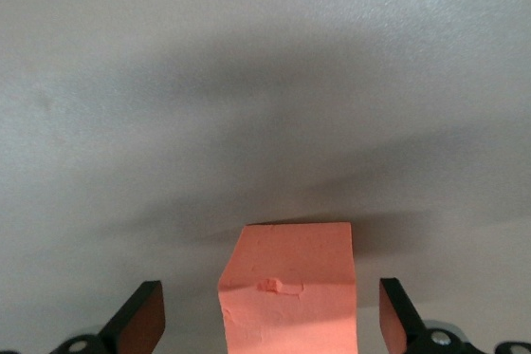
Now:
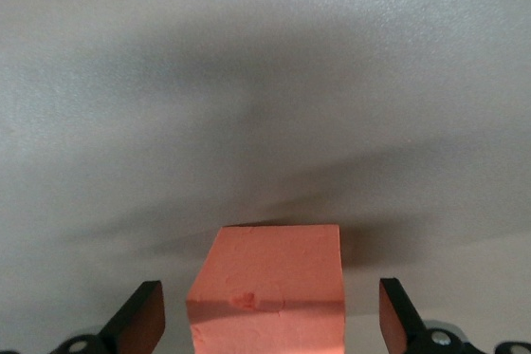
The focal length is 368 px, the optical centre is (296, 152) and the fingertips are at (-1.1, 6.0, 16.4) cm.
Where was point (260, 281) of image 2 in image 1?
[282, 269]
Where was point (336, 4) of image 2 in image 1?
[345, 27]
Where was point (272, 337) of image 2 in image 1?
[293, 318]
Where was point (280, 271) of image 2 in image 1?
[298, 261]
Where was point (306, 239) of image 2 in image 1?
[321, 234]
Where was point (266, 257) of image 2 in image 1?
[286, 250]
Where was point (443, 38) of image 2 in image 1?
[440, 54]
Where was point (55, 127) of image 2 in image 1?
[100, 138]
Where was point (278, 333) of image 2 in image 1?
[298, 314]
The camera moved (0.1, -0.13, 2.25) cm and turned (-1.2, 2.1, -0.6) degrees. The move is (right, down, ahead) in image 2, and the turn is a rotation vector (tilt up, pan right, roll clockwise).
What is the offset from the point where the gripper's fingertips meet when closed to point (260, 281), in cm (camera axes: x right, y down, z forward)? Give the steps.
Same point in image 1: (282, 269)
Lens distortion: small
Corrected for the turn = (282, 269) rotated by (1.2, -2.1, 0.6) degrees = (267, 261)
Disparity in y = 261 - 281 = -20 px
Pixels from centre = 261 - 152 = 109 px
Depth = (focal length * move down - pixels from centre * move ahead) / disparity = (368 * (-0.13) - 109 * 2.25) / (-20) = (-47.84 - 245.25) / (-20) = -293.09 / (-20) = 14.7 cm
Right of the camera = (x - centre x) * depth / focal length = (260 - 296) * 14.7 / 368 = -1.4 cm
Down from the camera = (y - centre y) * depth / focal length = (281 - 152) * 14.7 / 368 = 5.2 cm
Offset = (right, down, depth) - fingertips = (-1.4, 5.2, 14.7) - (-1.1, 6.0, 16.4) = (-0.3, -0.8, -1.7) cm
Between the fingers? yes
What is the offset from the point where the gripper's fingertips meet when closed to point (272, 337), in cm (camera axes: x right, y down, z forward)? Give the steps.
Same point in image 1: (293, 318)
Lens distortion: small
Corrected for the turn = (293, 318) rotated by (1.2, -2.1, 0.6) degrees = (278, 309)
Disparity in y = 309 - 337 = -28 px
Pixels from centre = 309 - 152 = 157 px
Depth = (focal length * move down - pixels from centre * move ahead) / disparity = (368 * (-0.13) - 157 * 2.25) / (-28) = (-47.84 - 353.25) / (-28) = -401.09 / (-28) = 14.3 cm
Right of the camera = (x - centre x) * depth / focal length = (272 - 296) * 14.3 / 368 = -0.9 cm
Down from the camera = (y - centre y) * depth / focal length = (337 - 152) * 14.3 / 368 = 7.2 cm
Offset = (right, down, depth) - fingertips = (-0.9, 7.2, 14.3) - (-1.1, 6.0, 16.4) = (0.2, 1.2, -2.1) cm
Between the fingers? maybe
